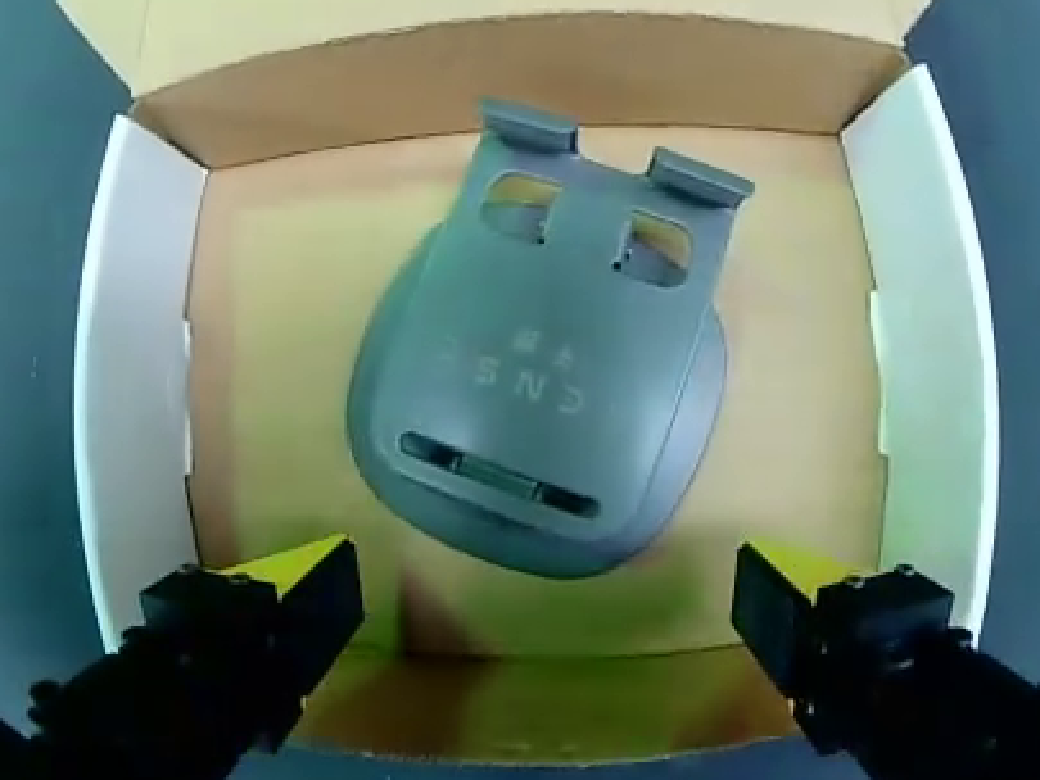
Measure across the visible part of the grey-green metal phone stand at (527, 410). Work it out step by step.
Real span ≈ 8.6 cm
Endpoints: (479, 557), (609, 167)
Span in the image = √((609 - 479)² + (557 - 167)²) = 411 px
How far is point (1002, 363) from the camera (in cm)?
12.0
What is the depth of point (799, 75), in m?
0.106
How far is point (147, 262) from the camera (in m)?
0.111
